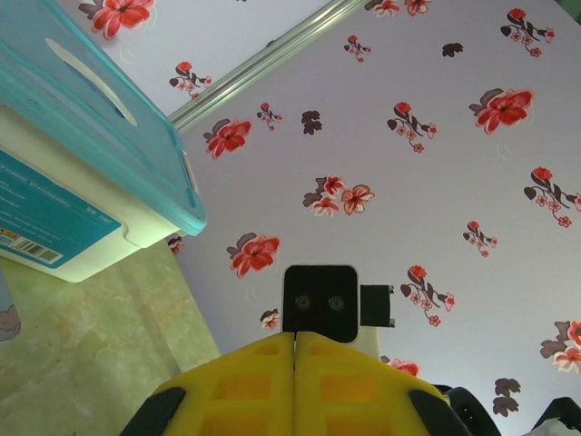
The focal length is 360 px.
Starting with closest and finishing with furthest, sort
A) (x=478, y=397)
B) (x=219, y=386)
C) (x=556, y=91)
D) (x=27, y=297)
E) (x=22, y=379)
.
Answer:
(x=219, y=386), (x=22, y=379), (x=27, y=297), (x=478, y=397), (x=556, y=91)

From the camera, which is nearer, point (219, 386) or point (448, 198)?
point (219, 386)

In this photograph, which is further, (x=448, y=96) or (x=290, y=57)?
(x=290, y=57)

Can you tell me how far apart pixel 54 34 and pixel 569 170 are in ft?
2.727

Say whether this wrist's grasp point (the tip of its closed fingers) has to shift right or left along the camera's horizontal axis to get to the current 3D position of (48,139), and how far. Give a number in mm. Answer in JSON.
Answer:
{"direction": "left", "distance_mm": 195}

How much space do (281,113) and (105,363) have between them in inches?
23.51

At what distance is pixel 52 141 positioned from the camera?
0.285m

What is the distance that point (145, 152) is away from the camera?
39.0 centimetres

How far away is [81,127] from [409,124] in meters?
0.630

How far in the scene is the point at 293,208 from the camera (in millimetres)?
762

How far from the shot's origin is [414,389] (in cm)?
6.2

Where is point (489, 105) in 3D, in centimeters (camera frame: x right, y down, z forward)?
(40.4, -22.7, 71.6)

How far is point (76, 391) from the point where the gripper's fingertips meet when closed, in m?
0.372

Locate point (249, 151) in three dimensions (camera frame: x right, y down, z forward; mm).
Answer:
(-93, -150, 807)

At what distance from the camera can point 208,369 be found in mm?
69

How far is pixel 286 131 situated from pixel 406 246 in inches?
14.04

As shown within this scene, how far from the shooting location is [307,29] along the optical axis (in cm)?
79.6

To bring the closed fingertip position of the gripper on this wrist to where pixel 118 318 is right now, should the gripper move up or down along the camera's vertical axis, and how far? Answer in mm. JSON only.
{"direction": "down", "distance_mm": 105}

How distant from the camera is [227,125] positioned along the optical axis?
82.9 cm

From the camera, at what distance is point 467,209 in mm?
690

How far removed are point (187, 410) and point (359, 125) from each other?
2.497 feet

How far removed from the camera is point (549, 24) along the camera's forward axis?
28.56 inches

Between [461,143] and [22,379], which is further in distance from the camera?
[461,143]

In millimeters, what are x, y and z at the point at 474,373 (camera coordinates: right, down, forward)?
(332, 281, 638)

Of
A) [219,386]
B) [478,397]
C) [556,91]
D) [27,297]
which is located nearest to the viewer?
[219,386]

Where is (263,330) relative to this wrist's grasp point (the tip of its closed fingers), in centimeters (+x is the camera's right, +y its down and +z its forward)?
(-5.6, 20.0, 63.4)

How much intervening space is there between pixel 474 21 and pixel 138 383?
2.980ft
